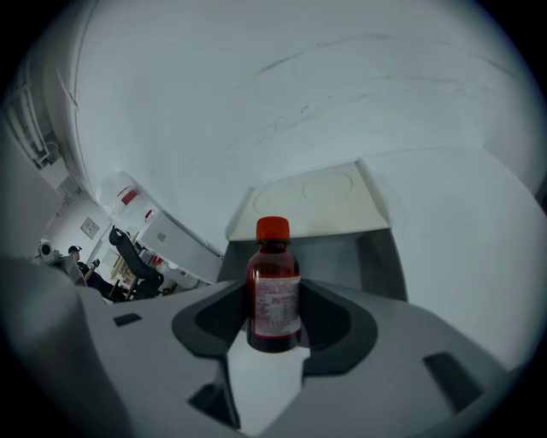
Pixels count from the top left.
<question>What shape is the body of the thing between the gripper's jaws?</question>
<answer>It is roughly cylindrical, narrowing at the shoulders towards the top.</answer>
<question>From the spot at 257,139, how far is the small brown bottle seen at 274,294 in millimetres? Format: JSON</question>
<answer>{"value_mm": 373}</answer>
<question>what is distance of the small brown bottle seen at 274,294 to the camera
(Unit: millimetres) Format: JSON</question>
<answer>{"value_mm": 85}</answer>
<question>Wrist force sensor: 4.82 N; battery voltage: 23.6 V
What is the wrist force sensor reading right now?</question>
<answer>4.82 N</answer>
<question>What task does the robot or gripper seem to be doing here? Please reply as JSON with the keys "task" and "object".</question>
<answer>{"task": "grasping or handling", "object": "small bottle with a red cap"}</answer>
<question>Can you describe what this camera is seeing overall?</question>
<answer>A dark gripper is in front of the camera with a small brown bottle with a red cap between its jaws, and a pale box-like object sits behind it against a mostly white background. Off to the left, the room appears tilted, with a dark office chair and at least one person in the background.</answer>
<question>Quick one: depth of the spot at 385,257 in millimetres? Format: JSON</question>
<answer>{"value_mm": 116}</answer>
